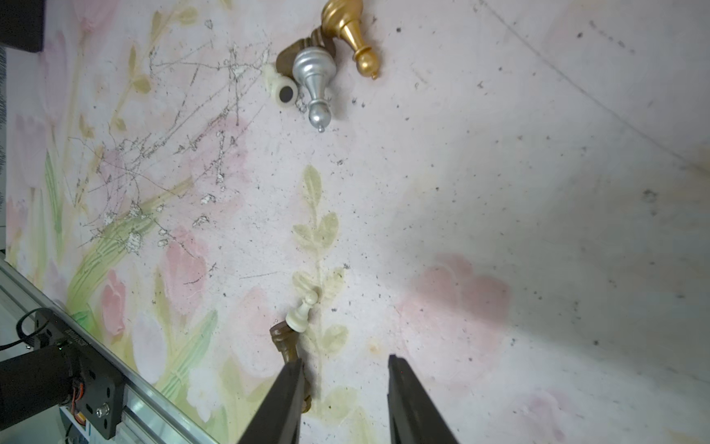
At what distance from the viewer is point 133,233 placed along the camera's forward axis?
26.5 centimetres

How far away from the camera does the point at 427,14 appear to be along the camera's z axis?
0.15m

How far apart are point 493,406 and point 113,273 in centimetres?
36.0

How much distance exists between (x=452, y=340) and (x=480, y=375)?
20 mm

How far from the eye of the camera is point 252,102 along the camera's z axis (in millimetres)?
196

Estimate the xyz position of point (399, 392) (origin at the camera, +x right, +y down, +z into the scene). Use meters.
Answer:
(0.012, 0.045, 0.079)

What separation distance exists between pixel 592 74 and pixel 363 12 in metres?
0.12

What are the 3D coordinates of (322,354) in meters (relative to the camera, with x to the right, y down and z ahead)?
(-0.022, 0.082, 0.184)

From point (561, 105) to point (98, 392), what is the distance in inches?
18.15

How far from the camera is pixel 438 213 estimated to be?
151 millimetres

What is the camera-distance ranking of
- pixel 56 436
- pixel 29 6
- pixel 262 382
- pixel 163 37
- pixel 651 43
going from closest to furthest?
pixel 651 43
pixel 262 382
pixel 163 37
pixel 29 6
pixel 56 436

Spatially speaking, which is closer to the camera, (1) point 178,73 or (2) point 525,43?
(2) point 525,43

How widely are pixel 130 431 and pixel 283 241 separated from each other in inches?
11.14

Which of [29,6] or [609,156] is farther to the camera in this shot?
[29,6]

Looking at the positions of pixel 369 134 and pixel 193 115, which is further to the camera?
pixel 193 115

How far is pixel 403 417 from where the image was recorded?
0.08 meters

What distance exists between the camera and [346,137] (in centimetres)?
16.9

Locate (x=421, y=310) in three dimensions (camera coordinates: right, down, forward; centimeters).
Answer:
(3.7, 4.6, 15.7)

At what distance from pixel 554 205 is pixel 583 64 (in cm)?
5.8

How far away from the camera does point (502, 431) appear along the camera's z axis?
0.14 m

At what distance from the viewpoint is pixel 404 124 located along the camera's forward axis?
0.15m

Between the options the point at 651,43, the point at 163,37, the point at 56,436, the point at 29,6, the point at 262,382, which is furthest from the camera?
the point at 56,436

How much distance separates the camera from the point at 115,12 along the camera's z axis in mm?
258
